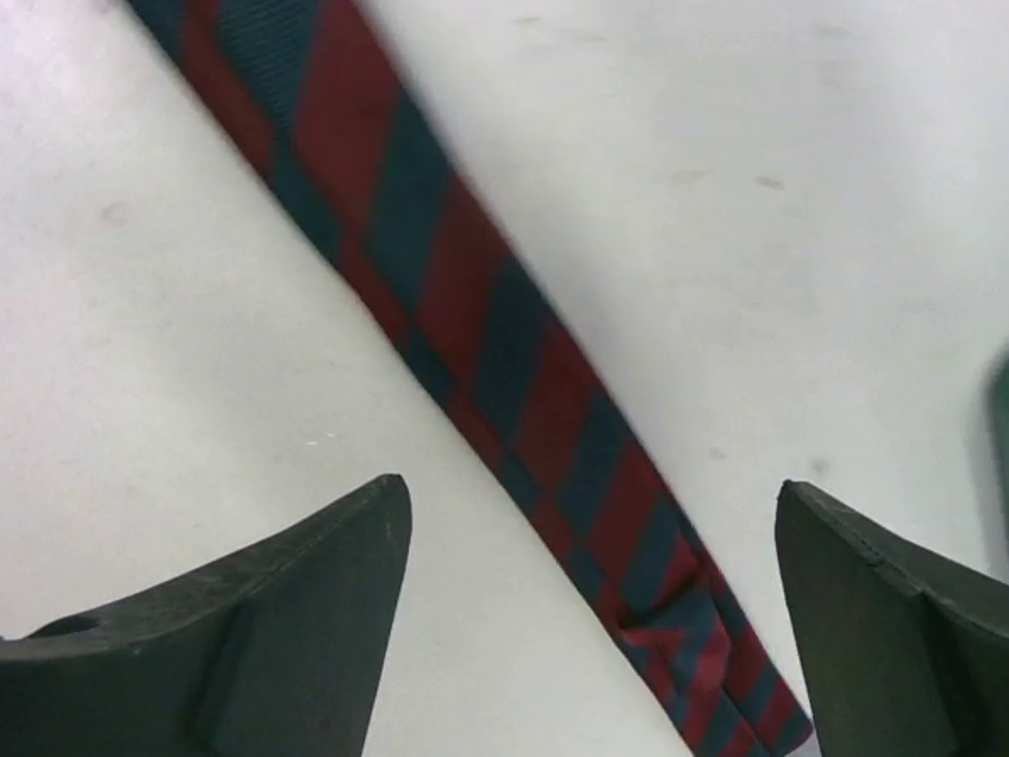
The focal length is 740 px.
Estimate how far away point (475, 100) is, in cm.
19.2
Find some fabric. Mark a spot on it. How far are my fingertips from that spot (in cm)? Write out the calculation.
Where the fingertips would meet: pixel (591, 494), depth: about 14.9 cm
Fabric: pixel (286, 66), depth: about 17.1 cm
Forward = object depth - fingertip depth = 17.1 - 14.9 = 2.2 cm
Right of the fingertips: about -7.2 cm
Down from the fingertips: about -9.8 cm
Straight-line distance = sqrt(forward^2 + right^2 + down^2) = sqrt(2.2^2 + (-7.2)^2 + (-9.8)^2) = 12.4 cm
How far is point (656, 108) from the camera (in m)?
0.208
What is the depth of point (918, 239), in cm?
26.2
